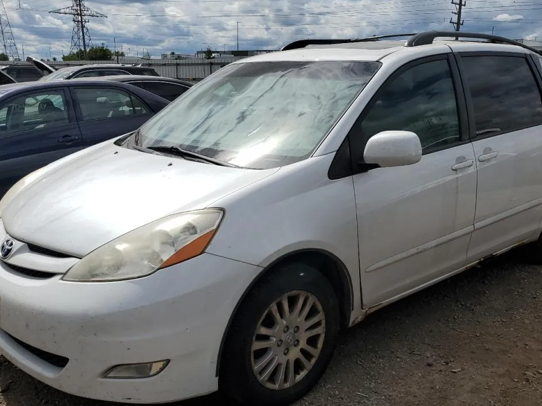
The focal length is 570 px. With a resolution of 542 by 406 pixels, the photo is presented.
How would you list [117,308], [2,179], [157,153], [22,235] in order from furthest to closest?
1. [2,179]
2. [157,153]
3. [22,235]
4. [117,308]

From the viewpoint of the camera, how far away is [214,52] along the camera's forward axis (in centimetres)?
6269

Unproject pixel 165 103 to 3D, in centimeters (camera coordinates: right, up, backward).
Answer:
(-127, 119, -694)

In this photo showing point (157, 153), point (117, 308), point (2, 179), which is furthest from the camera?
point (2, 179)

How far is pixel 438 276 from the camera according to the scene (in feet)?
11.5

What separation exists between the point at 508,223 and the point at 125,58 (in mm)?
52962

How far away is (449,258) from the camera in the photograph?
3.51 metres

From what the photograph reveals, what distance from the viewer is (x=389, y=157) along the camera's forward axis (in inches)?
110

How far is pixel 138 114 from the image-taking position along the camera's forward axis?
6.75 meters

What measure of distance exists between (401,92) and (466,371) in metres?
1.62

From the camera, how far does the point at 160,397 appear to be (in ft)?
7.77

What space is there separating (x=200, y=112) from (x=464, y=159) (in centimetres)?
166

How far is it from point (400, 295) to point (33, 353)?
198 centimetres

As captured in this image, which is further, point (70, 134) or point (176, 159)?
point (70, 134)

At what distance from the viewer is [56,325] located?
2321 mm

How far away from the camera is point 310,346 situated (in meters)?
2.79

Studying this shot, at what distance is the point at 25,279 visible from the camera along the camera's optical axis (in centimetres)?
250

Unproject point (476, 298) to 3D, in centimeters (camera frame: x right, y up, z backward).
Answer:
(150, -70, -407)

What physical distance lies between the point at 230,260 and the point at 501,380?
1.75m

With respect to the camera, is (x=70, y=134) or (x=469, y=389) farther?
(x=70, y=134)

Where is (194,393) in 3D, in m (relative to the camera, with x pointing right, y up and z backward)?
(-0.33, -0.82, -2.41)

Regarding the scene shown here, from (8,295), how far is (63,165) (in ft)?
3.97

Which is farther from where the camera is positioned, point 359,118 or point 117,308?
point 359,118
